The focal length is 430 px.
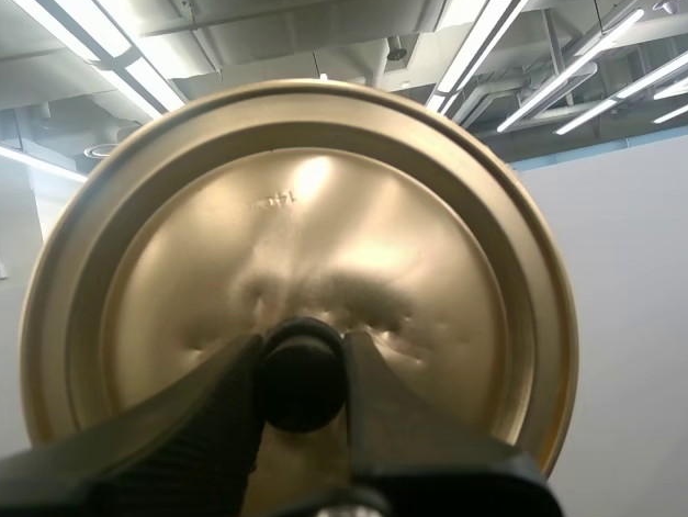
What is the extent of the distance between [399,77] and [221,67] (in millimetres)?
1751

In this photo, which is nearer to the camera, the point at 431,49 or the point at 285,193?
the point at 285,193

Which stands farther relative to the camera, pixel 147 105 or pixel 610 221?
pixel 147 105

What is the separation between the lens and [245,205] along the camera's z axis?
0.147 m

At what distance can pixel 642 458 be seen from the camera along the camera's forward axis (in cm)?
53.5

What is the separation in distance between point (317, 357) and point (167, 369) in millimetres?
62

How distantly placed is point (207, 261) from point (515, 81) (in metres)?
4.553

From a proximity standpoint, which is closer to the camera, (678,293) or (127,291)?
(127,291)

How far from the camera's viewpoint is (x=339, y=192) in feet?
0.486

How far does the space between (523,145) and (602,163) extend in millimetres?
4575

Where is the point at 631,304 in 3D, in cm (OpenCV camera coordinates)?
(36.8, 5.9, 53.3)

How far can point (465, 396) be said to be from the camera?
0.486 feet

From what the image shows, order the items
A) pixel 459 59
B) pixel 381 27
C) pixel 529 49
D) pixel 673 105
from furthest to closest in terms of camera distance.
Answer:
pixel 673 105, pixel 529 49, pixel 459 59, pixel 381 27

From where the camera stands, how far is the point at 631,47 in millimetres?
3829

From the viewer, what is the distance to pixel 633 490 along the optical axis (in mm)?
535

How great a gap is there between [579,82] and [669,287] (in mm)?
4097

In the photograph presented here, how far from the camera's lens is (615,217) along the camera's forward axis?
1.754 ft

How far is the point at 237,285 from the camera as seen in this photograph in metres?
0.145

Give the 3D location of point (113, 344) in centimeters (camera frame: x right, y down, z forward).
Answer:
(-7.8, 2.9, 14.5)

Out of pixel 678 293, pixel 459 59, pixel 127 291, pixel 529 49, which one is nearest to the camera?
pixel 127 291

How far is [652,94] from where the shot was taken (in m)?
4.331

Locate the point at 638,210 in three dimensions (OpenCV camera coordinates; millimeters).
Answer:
(378, -62, 534)

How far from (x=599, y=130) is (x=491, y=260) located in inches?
212.10
